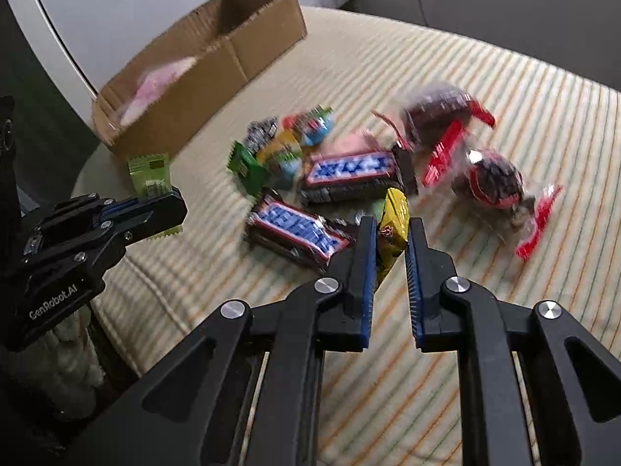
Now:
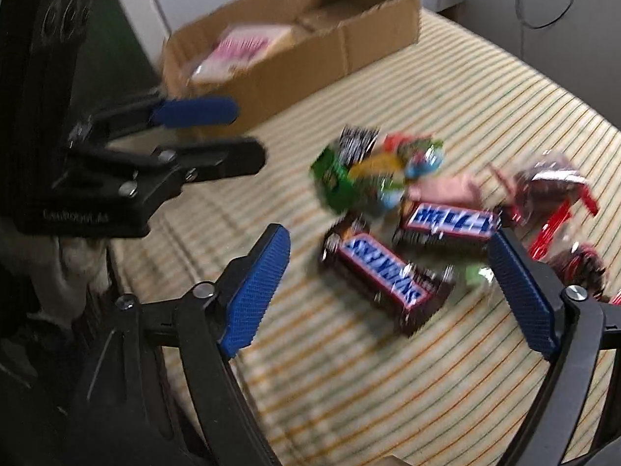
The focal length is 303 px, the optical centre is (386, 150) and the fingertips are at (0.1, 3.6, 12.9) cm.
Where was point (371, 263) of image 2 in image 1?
[283, 225]
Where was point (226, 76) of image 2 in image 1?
[143, 110]
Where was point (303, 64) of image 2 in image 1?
[204, 82]
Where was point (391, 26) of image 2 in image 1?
[276, 26]
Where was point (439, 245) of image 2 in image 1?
[344, 193]
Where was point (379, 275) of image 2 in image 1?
[292, 234]
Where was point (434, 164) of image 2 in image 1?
[328, 127]
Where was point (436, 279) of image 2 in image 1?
[349, 225]
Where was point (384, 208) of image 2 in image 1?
[287, 175]
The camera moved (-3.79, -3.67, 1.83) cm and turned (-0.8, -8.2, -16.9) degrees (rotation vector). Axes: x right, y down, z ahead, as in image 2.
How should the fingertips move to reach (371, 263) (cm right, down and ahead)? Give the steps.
Same point in image 1: (283, 225)
Lens distortion: small
With the camera's turn undone = (283, 225) rotated by (0.8, 8.2, 16.9) degrees = (313, 192)
Parallax in y = 192 - 263 = -71 px
Pixels from centre = 192 - 150 = 42 px
Depth = (focal length · move down - pixels from centre · move ahead) / parallax = (303 · (-3.67) - 42 · 1.83) / (-71) = (-1112.01 - 76.86) / (-71) = -1188.87 / (-71) = 16.7 cm
Right of the camera ≈ -0.9 cm
Down from the camera ≈ 6.6 cm
From the fingertips = (right, down, depth) - fingertips = (-0.9, 6.6, 16.7) - (0.1, 3.6, 12.9) = (-1.0, 3.0, 3.8) cm
Between the fingers? no
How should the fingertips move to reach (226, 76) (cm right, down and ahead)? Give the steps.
Same point in image 1: (143, 110)
Lens distortion: too large to triangulate
Estimated depth ≈ 23.7 cm
Right of the camera ≈ -14.3 cm
Down from the camera ≈ -6.6 cm
From the fingertips = (right, down, depth) - fingertips = (-14.3, -6.6, 23.7) - (0.1, 3.6, 12.9) = (-14.4, -10.2, 10.8) cm
Between the fingers? no
